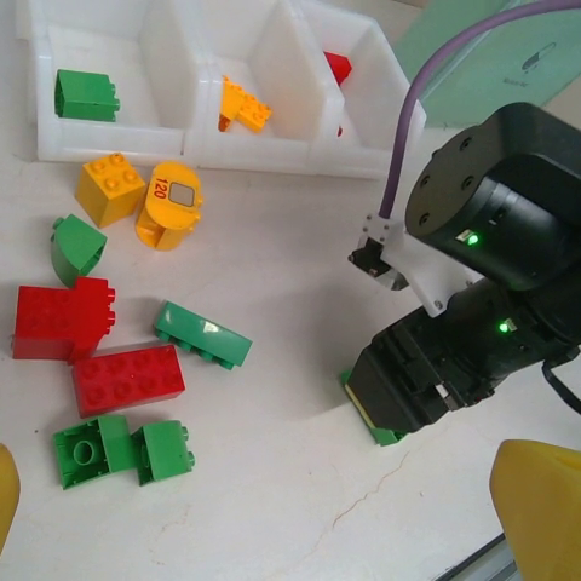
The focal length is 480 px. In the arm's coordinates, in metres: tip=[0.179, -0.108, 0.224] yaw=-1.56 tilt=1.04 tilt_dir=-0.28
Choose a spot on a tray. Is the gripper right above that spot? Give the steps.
Tray: at (113, 143)
Where the gripper would land: (84, 527)
Error right in the image: about -0.025 m (measured in the arm's xy plane; from this camera angle, the point appears right of the landing spot)
Error up in the image: about 0.245 m
Image right, in the arm's axes = (cos(yaw), sin(yaw)) = (cos(-1.56), sin(-1.56)) = (0.011, -1.000)
Image up, in the arm's axes = (-sin(yaw), cos(yaw)) = (1.000, 0.011)
Move = error right * image right + error up * image up = -0.025 * (0.011, -1.000) + 0.245 * (1.000, 0.011) = (0.245, 0.028) m
Goal = tip + move = (0.179, -0.108) + (0.245, 0.028) = (0.424, -0.080) m
Length of the move = sqrt(0.245^2 + 0.028^2) = 0.247 m
Lined up (within 0.02 m)? 0.247 >= 0.02, so no
